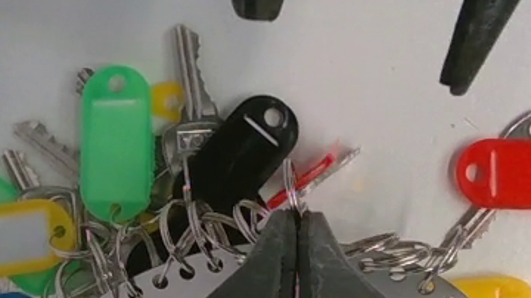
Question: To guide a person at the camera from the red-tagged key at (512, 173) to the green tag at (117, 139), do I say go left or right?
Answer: left

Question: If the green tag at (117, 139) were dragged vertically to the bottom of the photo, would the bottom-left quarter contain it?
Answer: yes

